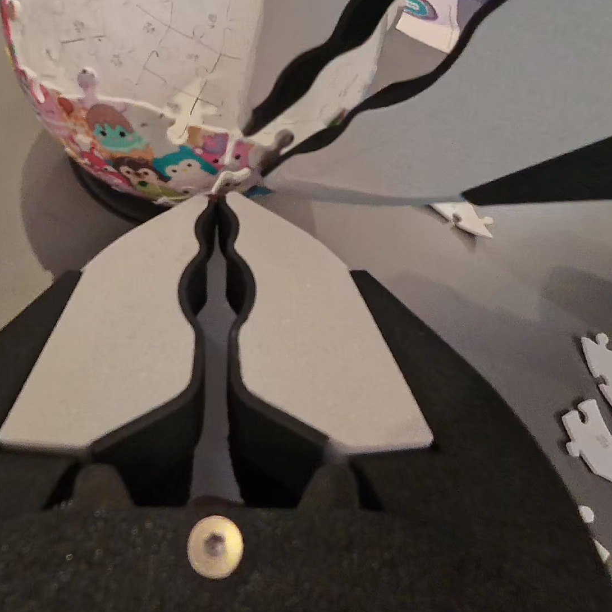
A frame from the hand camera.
For this image, determine the depth of the spot at <505, 428>. (Unit: inches)
roughly 3.0 inches
What's the camera depth reading for the spot at <473, 98>? (Unit: inches)
roughly 3.1 inches
whether the spot at <304, 157> is farther from the viewer than the spot at <189, 484>
no
